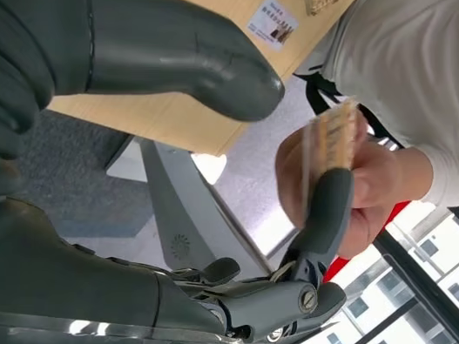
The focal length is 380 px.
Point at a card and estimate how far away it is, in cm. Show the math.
Position in the image: (271, 24)
Opposite edges: (262, 38), (284, 8)
Apparent size = sqrt((284 - 262)**2 + (38 - 8)**2) = 37 px
Actual size ~ 5.1 cm
Depth = focal length * actual size / apparent size = 380 * 5.1 / 37 = 52.4 cm
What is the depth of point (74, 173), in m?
1.484
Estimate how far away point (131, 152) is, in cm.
153.4
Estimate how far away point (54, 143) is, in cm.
133.1
